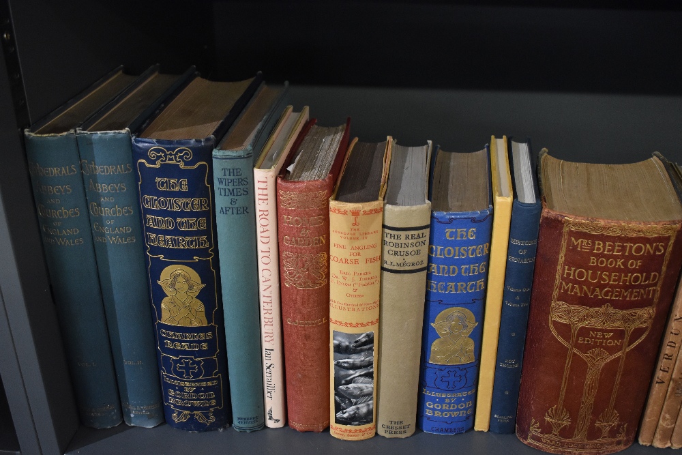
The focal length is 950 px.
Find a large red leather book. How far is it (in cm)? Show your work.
Location: (307, 288)
Endpoints: (307, 430), (309, 121)
Size in pixels = √((309 − 307)² + (430 − 121)²) = 309 px
Actual size ≈ 27.2 cm
Depth = focal length × actual size ÷ size in pixels = 950 × 27.2 ÷ 309 = 83.6 cm
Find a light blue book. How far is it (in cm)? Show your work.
Location: (243, 250)
Endpoints: (240, 430), (262, 86)
Size in pixels = √((262 − 240)² + (430 − 86)²) = 345 px
Actual size ≈ 30.5 cm
Depth = focal length × actual size ÷ size in pixels = 950 × 30.5 ÷ 345 = 84.0 cm
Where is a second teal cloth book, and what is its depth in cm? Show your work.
Location: (125, 241)
Endpoints: (120, 94), (134, 424)
Size in pixels = √((134 − 120)² + (424 − 94)²) = 330 px
Actual size ≈ 29.6 cm
Depth = focal length × actual size ÷ size in pixels = 950 × 29.6 ÷ 330 = 85.2 cm
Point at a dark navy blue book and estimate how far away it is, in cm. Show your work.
Location: (187, 248)
Endpoints: (187, 87), (189, 428)
Size in pixels = √((189 − 187)² + (428 − 87)²) = 341 px
Actual size ≈ 30.3 cm
Depth = focal length × actual size ÷ size in pixels = 950 × 30.3 ÷ 341 = 84.4 cm
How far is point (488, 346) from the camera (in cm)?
85.6
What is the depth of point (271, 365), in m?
0.876
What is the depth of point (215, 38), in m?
1.078
